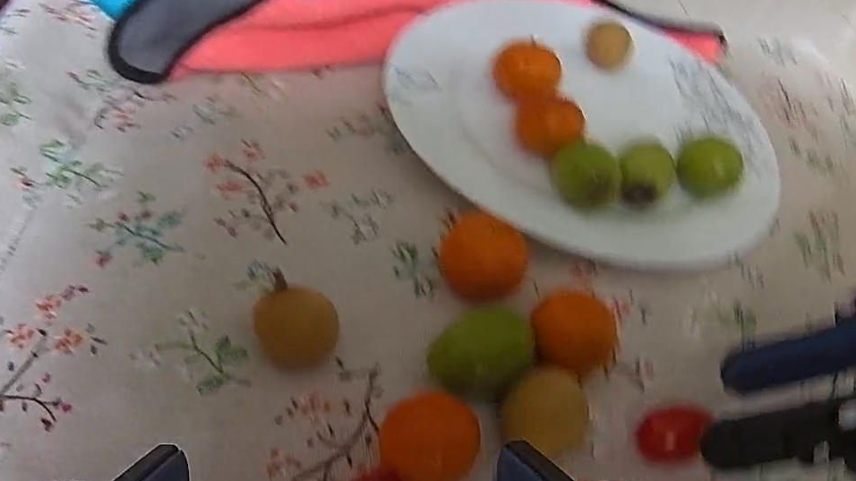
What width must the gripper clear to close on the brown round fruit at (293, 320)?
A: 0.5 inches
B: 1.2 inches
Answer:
B
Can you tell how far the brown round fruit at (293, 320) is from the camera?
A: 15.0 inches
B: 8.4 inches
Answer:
B
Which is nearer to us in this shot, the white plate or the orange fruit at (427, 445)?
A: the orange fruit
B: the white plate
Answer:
A
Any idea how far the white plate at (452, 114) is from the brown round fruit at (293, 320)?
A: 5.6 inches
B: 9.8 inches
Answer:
A
